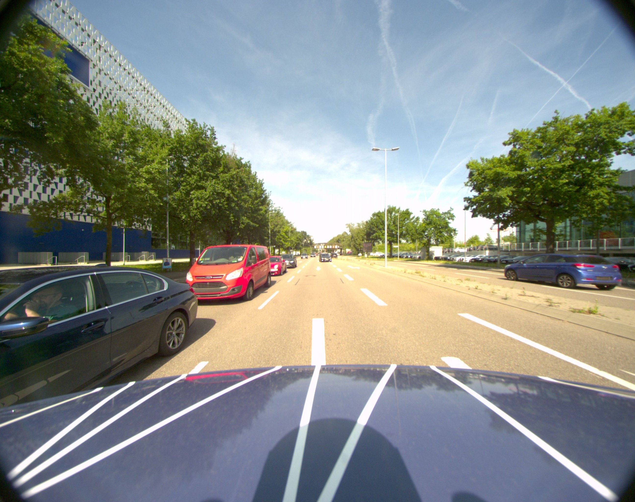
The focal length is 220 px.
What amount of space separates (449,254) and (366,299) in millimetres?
66299

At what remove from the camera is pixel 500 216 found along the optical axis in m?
21.1

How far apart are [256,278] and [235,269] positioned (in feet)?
4.47

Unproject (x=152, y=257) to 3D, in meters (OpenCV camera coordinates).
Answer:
(-27.90, 0.59, 37.56)

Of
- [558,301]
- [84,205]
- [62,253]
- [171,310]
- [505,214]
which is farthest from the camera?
[62,253]

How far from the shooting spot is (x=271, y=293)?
953cm

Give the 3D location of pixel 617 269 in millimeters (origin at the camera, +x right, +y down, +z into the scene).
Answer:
(10461, 568, 7817)

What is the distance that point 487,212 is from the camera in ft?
68.3

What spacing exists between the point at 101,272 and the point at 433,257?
46533 millimetres

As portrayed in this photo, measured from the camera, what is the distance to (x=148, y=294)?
11.6ft

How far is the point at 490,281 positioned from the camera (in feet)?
41.1

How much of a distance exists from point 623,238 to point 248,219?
46.1 metres

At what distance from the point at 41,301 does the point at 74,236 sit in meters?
34.7

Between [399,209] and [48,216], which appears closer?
[48,216]

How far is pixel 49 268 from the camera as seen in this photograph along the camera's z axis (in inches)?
753

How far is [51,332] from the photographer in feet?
7.11

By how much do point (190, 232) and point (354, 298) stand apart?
2332 centimetres

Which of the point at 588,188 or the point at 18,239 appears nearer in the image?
the point at 588,188

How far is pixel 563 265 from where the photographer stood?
937 centimetres

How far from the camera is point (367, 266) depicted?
22757 mm

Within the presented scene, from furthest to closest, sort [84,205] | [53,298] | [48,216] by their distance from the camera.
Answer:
1. [84,205]
2. [48,216]
3. [53,298]

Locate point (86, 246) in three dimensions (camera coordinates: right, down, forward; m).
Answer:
(-28.01, -0.78, 26.94)

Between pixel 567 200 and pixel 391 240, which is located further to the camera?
pixel 391 240
